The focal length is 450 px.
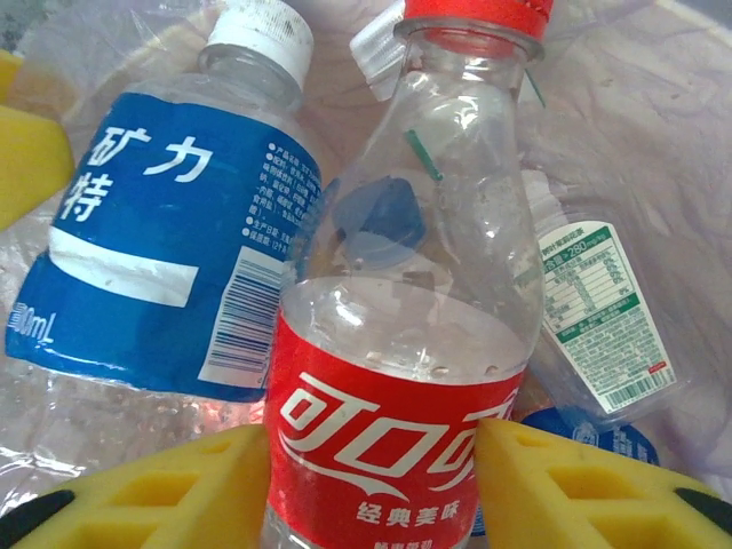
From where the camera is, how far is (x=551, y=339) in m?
0.134

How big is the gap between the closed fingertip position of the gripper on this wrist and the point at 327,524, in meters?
0.020

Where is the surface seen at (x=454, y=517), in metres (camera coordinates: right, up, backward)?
(0.019, -0.053, -0.097)

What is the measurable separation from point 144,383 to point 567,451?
86 millimetres

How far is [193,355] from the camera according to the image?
10.3 cm

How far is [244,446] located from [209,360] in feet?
0.107

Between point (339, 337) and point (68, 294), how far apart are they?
63mm

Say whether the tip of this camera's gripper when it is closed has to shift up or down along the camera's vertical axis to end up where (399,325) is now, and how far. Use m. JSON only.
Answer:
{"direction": "up", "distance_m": 0.026}

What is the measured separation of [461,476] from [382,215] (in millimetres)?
57

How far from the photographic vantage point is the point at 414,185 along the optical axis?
9.6cm

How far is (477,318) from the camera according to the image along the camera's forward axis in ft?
0.293

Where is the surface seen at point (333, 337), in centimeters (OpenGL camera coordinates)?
(-0.7, -1.2, -8.5)

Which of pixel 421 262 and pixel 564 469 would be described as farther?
pixel 421 262

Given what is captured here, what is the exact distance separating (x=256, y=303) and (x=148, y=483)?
4.9 centimetres

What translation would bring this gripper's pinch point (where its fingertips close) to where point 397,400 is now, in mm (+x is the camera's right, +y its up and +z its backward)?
(4, 12, 11)

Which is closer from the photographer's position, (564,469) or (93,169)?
(564,469)

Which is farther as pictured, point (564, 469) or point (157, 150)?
point (157, 150)

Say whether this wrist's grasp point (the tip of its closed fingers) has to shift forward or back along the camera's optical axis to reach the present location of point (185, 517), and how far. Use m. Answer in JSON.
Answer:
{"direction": "back", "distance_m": 0.036}

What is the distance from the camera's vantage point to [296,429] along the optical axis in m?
0.092

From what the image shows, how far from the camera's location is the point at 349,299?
0.089m

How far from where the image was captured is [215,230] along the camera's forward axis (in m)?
0.104

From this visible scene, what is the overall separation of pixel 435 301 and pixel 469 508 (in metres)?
0.049

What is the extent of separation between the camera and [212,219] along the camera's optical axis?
0.341 feet

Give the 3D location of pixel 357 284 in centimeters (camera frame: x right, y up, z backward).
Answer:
(-0.2, -0.2, -9.0)

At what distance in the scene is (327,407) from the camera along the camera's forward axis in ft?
0.284
